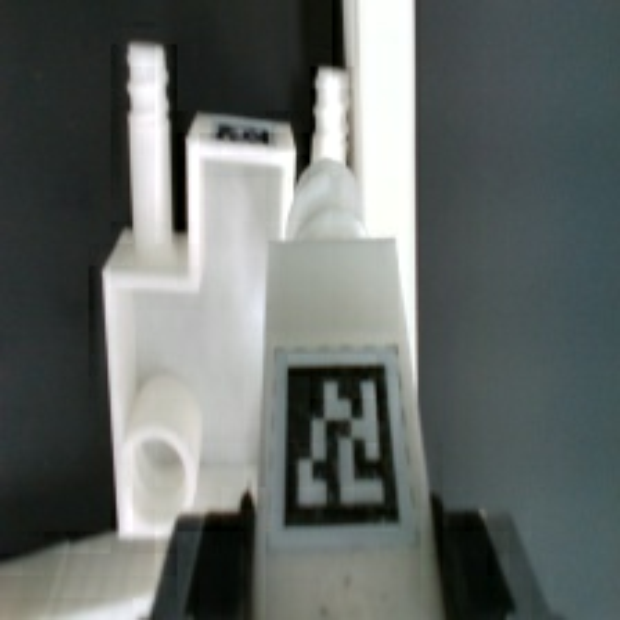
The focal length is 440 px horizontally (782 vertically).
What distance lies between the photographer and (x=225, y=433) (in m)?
0.218

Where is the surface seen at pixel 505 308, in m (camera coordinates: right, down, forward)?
(0.097, 0.001, 0.224)

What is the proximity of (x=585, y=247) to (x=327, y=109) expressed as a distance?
144 millimetres

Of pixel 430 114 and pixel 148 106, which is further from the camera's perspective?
pixel 430 114

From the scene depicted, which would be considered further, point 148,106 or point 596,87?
point 596,87

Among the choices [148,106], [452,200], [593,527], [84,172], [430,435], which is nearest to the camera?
[148,106]

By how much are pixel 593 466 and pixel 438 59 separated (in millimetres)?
168

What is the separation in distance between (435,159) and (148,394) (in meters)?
0.147

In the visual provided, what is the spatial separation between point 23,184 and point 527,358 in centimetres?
24.2

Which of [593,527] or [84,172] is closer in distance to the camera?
[84,172]

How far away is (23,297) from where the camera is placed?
191 millimetres

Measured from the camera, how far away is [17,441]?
0.206 metres

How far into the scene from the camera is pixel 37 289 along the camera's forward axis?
0.191 metres

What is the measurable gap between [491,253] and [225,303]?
0.130 meters

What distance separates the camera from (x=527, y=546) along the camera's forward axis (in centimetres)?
26.2

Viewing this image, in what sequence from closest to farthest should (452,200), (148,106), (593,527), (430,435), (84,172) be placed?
(148,106)
(84,172)
(452,200)
(430,435)
(593,527)

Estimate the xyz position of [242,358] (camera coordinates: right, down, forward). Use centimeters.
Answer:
(-3.5, 1.5, 21.1)

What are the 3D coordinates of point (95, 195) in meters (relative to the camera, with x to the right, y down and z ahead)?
(-0.092, -0.026, 0.185)

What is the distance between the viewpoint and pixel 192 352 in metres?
0.207

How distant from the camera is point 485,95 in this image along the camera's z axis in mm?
198

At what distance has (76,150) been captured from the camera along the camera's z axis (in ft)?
0.592

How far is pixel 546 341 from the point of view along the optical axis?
231mm

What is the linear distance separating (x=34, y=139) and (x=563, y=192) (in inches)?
9.32
